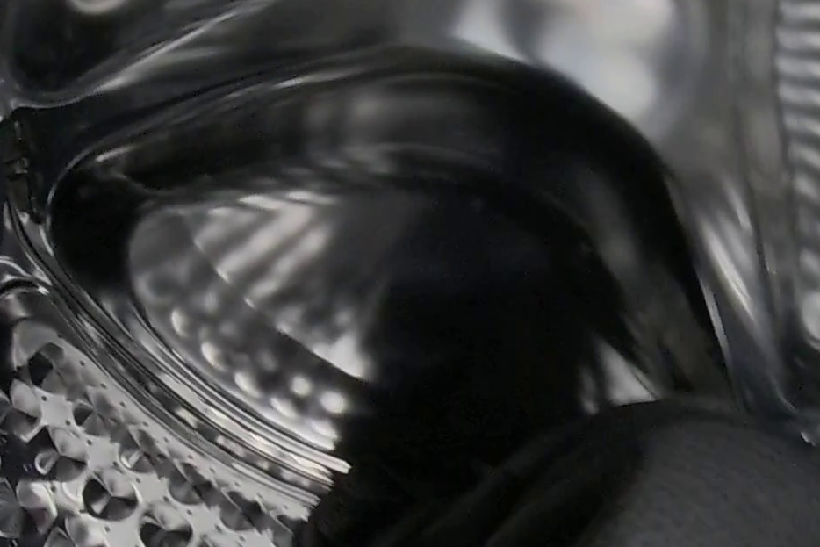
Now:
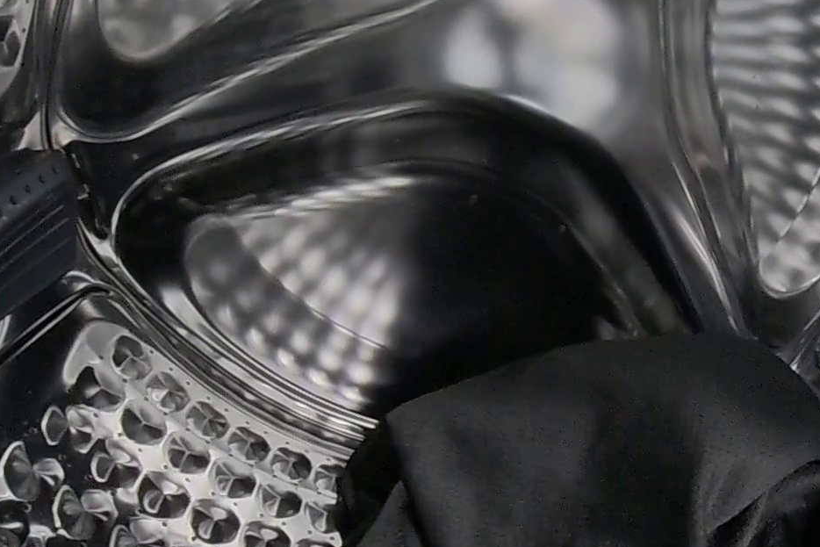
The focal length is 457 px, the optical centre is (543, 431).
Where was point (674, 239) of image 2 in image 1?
[708, 270]
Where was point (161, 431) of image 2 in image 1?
[81, 464]
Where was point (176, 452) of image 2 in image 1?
[96, 492]
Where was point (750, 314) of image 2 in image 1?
[789, 366]
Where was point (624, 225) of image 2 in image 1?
[653, 247]
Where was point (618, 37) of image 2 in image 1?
[668, 23]
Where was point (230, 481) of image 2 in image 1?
[161, 532]
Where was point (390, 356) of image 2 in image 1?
[367, 384]
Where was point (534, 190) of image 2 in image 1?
[557, 198]
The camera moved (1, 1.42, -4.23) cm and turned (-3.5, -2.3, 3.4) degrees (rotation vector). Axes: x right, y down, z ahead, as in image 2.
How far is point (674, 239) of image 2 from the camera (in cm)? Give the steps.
Same point in image 1: (708, 270)
Lens distortion: too large to triangulate
Depth ≈ 21.4 cm
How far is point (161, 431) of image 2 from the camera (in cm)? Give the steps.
Same point in image 1: (81, 464)
Lens distortion: too large to triangulate
Depth ≈ 17.8 cm
